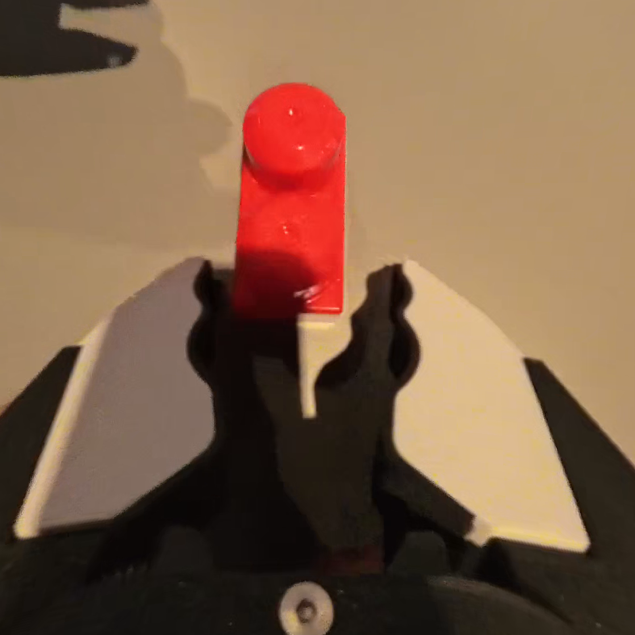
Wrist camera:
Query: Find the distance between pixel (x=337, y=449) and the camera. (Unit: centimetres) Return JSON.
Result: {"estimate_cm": 14.3}
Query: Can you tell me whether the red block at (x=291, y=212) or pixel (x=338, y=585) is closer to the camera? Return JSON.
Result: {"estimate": "pixel (x=338, y=585)"}
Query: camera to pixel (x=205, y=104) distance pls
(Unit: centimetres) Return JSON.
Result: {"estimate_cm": 15.8}
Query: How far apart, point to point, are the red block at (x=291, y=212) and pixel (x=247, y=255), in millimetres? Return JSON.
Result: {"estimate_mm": 18}
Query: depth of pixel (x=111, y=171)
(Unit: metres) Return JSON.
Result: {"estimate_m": 0.153}
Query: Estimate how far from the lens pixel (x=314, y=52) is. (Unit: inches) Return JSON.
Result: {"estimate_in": 6.4}
